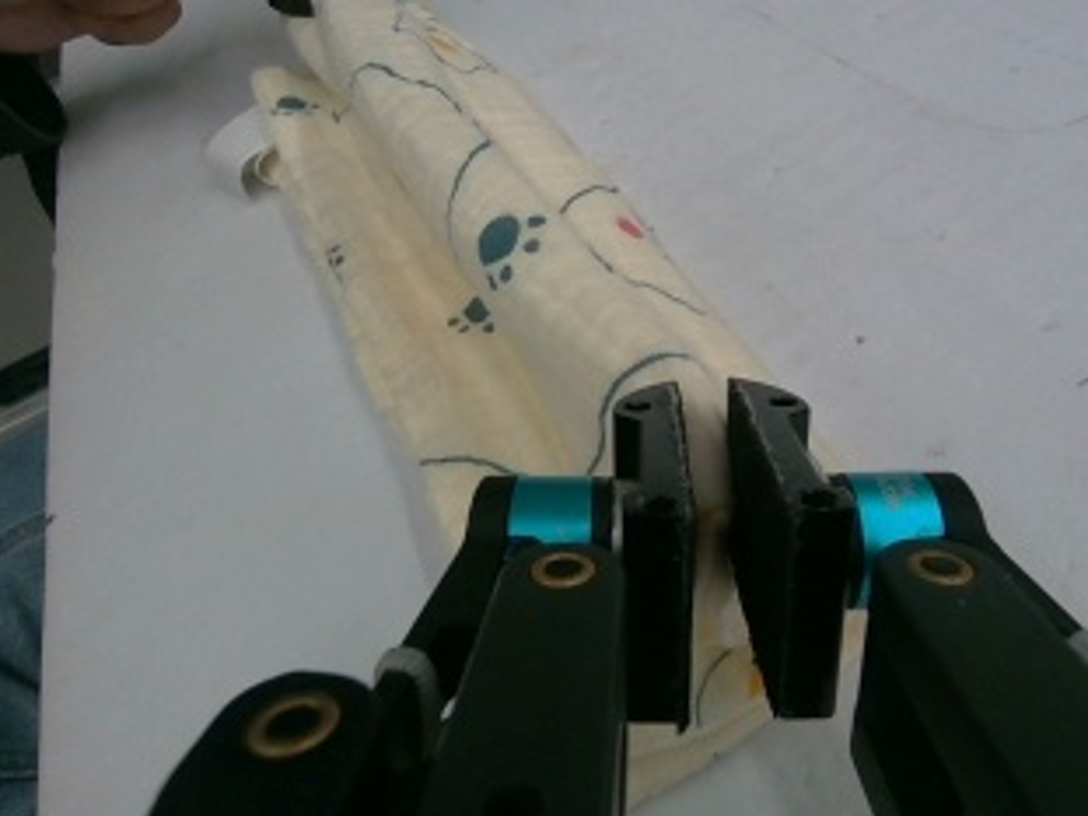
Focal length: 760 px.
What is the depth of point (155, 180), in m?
0.306
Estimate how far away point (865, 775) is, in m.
0.074
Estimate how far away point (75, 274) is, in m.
0.279
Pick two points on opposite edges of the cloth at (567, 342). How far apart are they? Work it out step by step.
Physical span: about 7.5 cm
Opposite edges: (413, 456), (672, 265)
Span in the image = sqrt((672 - 413)^2 + (456 - 265)^2) = 322 px
